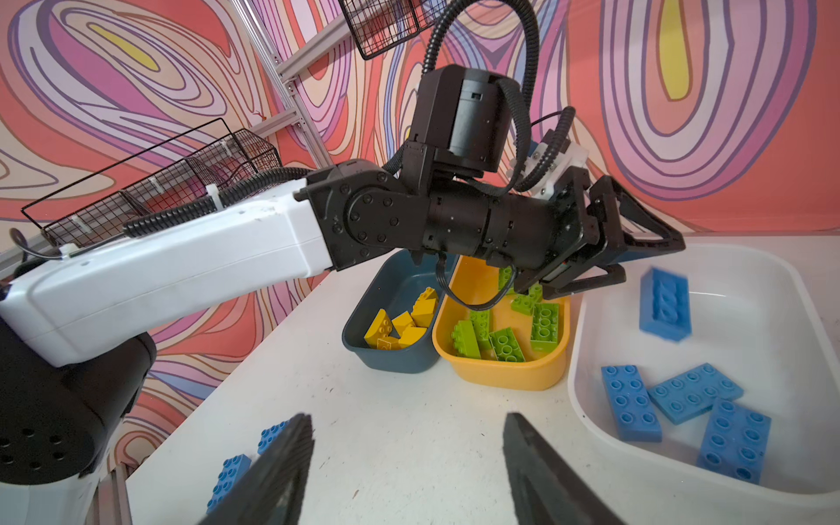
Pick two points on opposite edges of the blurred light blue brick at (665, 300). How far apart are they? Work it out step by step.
Real size ≈ 6.6 cm
Edge pixels: (665, 339), (666, 272)
Apparent size = sqrt((666 - 665)^2 + (339 - 272)^2) = 67 px
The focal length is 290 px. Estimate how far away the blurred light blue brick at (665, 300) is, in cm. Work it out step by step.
Distance from the camera = focal length * real size / apparent size = 290 * 6.6 / 67 = 28.6 cm
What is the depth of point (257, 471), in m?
0.069
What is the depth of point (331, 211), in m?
0.185
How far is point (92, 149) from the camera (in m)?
0.527
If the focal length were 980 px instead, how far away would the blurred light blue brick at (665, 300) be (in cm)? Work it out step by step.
Distance from the camera = focal length * real size / apparent size = 980 * 6.6 / 67 = 96.5 cm
